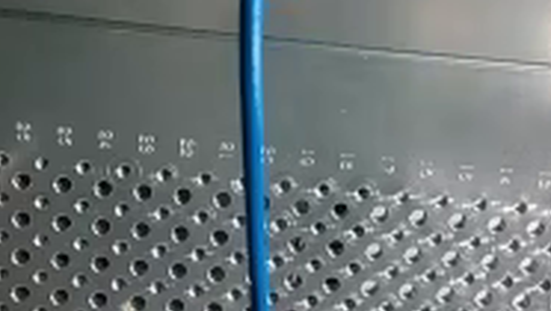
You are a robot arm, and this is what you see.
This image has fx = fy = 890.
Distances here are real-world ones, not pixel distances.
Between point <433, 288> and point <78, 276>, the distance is 18.5 centimeters.
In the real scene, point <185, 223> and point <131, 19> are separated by 10.3 centimeters, point to point.
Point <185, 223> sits 45.1 centimeters from the camera.
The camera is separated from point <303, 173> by 44.6 centimeters.
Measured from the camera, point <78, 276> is 45.8 centimeters away.
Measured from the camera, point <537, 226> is 45.5 centimeters away.
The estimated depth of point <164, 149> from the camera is 44.3 centimeters.
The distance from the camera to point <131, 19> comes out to 43.0 centimeters.
